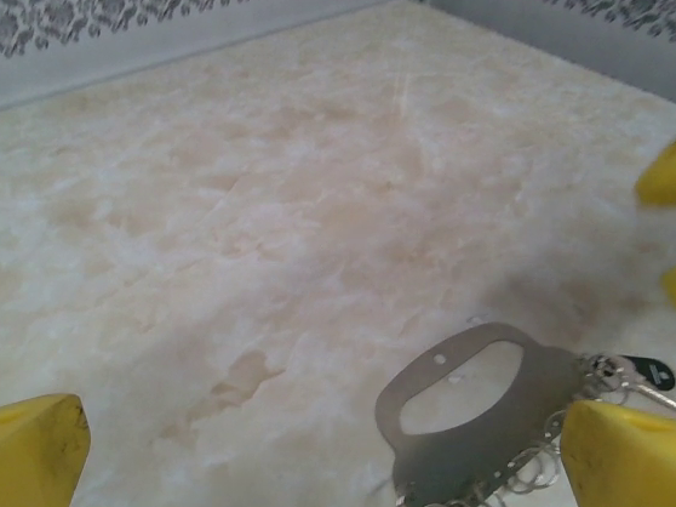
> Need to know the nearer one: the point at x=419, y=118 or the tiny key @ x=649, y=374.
Should be the tiny key @ x=649, y=374.
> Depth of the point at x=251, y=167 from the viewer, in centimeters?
44 centimeters or so.
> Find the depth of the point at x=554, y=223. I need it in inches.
It's roughly 16 inches from the lens.
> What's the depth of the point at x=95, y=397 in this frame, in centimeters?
The depth is 28 centimeters.
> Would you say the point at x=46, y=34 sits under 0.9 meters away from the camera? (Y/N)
Y
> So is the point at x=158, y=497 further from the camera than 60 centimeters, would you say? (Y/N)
N
